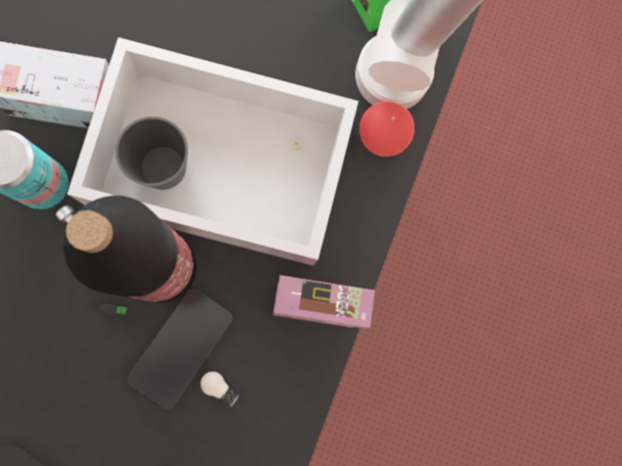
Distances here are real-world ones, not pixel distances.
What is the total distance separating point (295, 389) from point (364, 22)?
0.500 metres

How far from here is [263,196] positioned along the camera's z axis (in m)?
0.766

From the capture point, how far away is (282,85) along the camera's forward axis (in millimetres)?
715

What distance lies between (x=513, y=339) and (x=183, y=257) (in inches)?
52.35

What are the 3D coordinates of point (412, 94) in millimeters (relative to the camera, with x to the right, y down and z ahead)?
(132, -180, 767)

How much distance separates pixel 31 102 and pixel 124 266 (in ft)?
1.076

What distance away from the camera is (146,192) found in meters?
0.756

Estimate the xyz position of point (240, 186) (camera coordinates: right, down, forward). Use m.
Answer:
(-0.092, -0.061, 0.766)

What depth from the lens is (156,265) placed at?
51.4cm

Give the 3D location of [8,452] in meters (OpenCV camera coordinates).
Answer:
(-0.360, 0.261, 0.692)

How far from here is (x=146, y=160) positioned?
2.489 feet

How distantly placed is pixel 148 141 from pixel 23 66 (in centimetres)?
16.7

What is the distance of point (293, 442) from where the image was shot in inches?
28.55

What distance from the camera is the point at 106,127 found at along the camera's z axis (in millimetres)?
711

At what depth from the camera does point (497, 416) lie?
167.7cm

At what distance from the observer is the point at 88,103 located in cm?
69.7

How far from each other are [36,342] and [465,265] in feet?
4.229

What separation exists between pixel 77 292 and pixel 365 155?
0.411 metres
